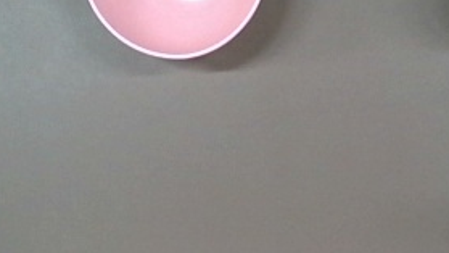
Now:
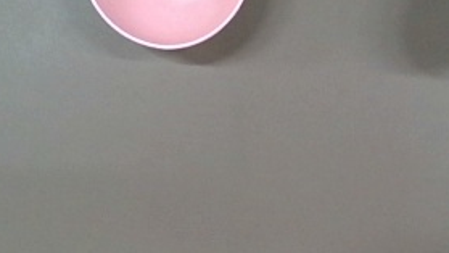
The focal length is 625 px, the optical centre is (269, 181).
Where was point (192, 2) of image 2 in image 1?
[207, 4]
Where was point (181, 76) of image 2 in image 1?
[206, 86]
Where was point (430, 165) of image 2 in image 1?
out of view
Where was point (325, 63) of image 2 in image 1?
[362, 50]
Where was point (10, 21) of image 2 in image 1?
[18, 52]
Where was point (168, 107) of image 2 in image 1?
[196, 121]
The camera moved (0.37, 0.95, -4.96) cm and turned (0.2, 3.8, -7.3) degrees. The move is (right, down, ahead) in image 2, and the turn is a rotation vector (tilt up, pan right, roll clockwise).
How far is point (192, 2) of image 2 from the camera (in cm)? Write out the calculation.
Match in image 1: (207, 4)
Lens distortion: small
Corrected for the turn = (207, 4) rotated by (-0.2, -3.8, 7.3) degrees = (188, -4)
Parallax in y = -4 − 2 = -6 px, too small to triangulate
Depth ≈ 53.2 cm
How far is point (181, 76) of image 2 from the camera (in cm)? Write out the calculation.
Match in image 1: (206, 86)
Lens distortion: small
Corrected for the turn = (206, 86) rotated by (-0.2, -3.8, 7.3) degrees = (177, 78)
Parallax in x = 177 − 181 = -4 px, too small to triangulate
Depth ≈ 55.4 cm
